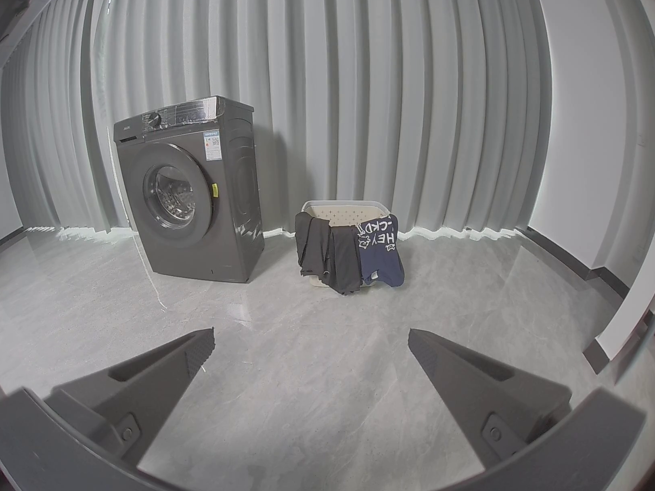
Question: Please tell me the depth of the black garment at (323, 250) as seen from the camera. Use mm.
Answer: 808 mm

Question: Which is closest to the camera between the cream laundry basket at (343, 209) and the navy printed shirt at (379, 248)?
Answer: the navy printed shirt

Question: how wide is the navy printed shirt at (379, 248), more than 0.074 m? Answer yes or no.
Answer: yes

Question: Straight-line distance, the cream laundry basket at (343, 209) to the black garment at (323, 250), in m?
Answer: 0.322 m

